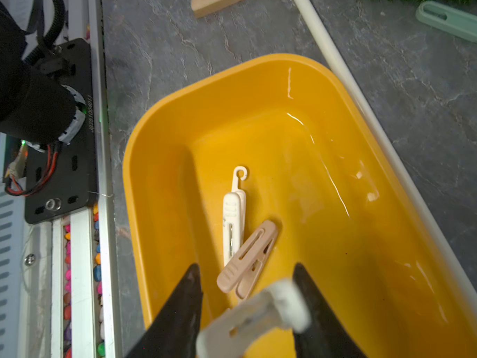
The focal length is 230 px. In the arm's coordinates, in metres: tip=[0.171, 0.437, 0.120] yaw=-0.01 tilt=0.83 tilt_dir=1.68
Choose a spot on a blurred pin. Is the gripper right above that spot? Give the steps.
Blurred pin: pixel (255, 319)
Where the gripper would land: (260, 260)
Offset right in the picture ≈ 0.004 m
Offset up in the picture ≈ -0.012 m
Picture right, in the arm's axes = (cos(yaw), sin(yaw)) = (cos(-0.01), sin(-0.01)) = (1.000, -0.010)
Picture up, in the arm's axes = (-sin(yaw), cos(yaw)) = (0.010, 1.000)
Move = offset right · picture right + offset up · picture up = 0.004 · (1.000, -0.010) + (-0.012) · (0.010, 1.000) = (0.004, -0.012) m
Goal = tip + move = (0.171, 0.437) + (0.004, -0.012) = (0.175, 0.425) m
Distance to move = √(0.004² + (-0.012)²) = 0.013 m
Lined up (within 0.02 m)? 0.013 < 0.02, so yes
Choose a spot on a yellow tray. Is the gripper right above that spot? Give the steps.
Yellow tray: pixel (161, 144)
Where the gripper would land: (260, 260)
Offset right in the picture ≈ -0.078 m
Offset up in the picture ≈ 0.082 m
Picture right, in the arm's axes = (cos(yaw), sin(yaw)) = (cos(-0.01), sin(-0.01)) = (1.000, -0.010)
Picture up, in the arm's axes = (-sin(yaw), cos(yaw)) = (0.010, 1.000)
Move = offset right · picture right + offset up · picture up = -0.078 · (1.000, -0.010) + 0.082 · (0.010, 1.000) = (-0.077, 0.083) m
Goal = tip + move = (0.171, 0.437) + (-0.077, 0.083) = (0.094, 0.520) m
Distance to move = √((-0.077)² + 0.083²) = 0.113 m
Lined up (within 0.02 m)? 0.113 ≥ 0.02, so no
